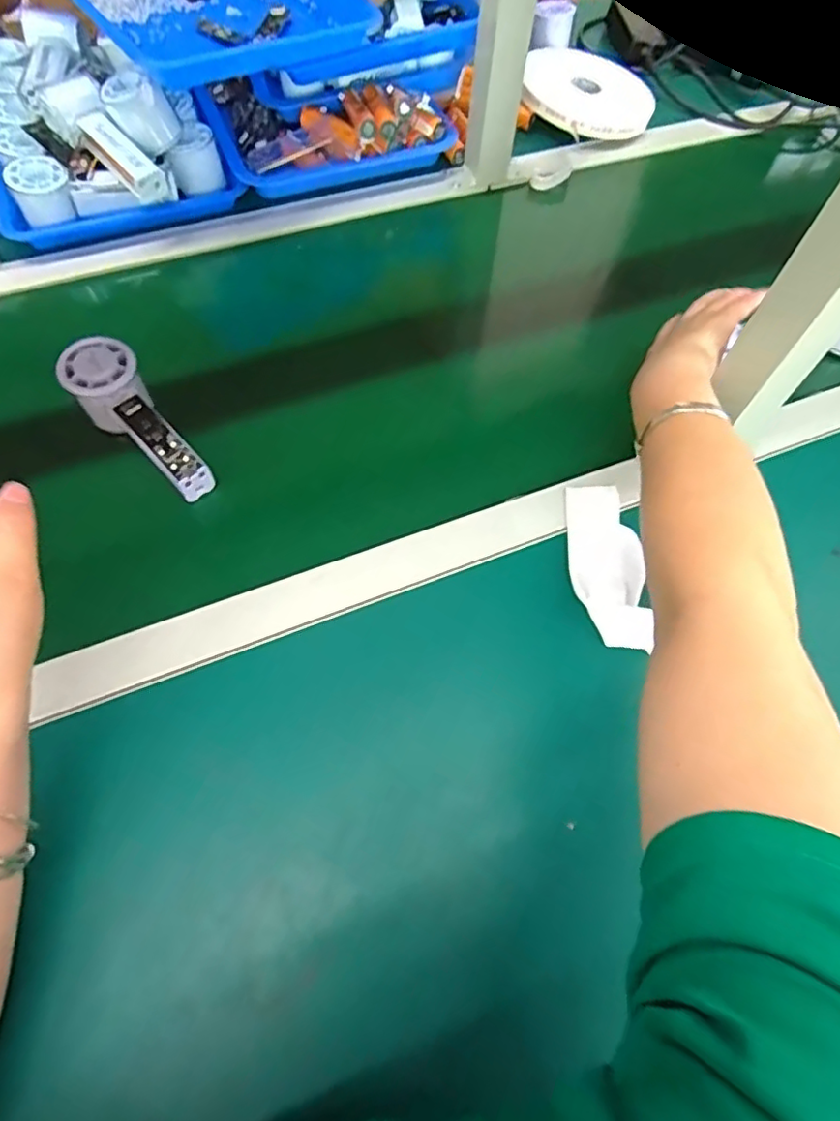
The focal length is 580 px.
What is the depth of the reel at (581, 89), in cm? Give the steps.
Endpoints: (523, 71), (652, 117)
Physical size ≈ 17.5 cm
Apparent size = √((652 - 523)² + (117 - 71)²) = 137 px
Depth = focal length × physical size / apparent size = 580 × 17.5 / 137 = 74.1 cm
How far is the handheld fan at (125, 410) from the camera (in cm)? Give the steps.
Endpoints: (74, 342), (205, 497)
Physical size ≈ 16.7 cm
Apparent size = √((205 - 74)² + (497 - 342)²) = 203 px
Depth = focal length × physical size / apparent size = 580 × 16.7 / 203 = 47.7 cm
